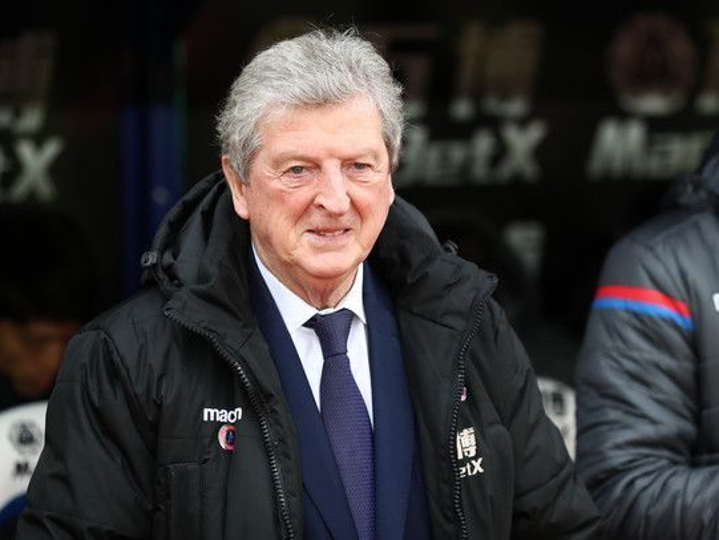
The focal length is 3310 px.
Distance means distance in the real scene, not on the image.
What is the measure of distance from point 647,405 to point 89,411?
143 cm

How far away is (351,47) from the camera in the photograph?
5317 millimetres

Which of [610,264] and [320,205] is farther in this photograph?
[610,264]

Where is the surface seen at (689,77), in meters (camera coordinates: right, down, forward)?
(0.97, -0.57, 9.75)

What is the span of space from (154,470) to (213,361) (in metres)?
0.22

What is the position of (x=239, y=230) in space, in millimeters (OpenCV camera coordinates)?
(-200, -66, 5532)

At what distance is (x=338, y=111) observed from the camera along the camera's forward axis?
517 cm

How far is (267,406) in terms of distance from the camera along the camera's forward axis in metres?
5.16

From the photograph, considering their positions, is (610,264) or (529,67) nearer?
(610,264)

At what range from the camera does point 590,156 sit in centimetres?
968

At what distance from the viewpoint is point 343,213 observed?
5192mm

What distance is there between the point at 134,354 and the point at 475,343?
695 millimetres

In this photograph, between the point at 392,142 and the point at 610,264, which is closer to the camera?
the point at 392,142

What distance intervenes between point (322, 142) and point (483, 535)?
73 cm

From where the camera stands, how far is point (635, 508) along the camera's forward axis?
618cm

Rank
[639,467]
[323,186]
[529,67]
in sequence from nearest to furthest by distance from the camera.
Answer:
1. [323,186]
2. [639,467]
3. [529,67]

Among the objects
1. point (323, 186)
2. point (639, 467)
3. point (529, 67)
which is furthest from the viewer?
point (529, 67)

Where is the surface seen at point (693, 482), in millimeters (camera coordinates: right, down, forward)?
(618, 392, 6127)

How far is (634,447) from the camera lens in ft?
20.4

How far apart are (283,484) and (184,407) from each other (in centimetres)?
20

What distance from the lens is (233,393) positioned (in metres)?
5.21

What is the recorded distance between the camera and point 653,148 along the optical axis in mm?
9768

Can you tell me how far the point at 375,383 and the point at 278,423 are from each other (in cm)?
36
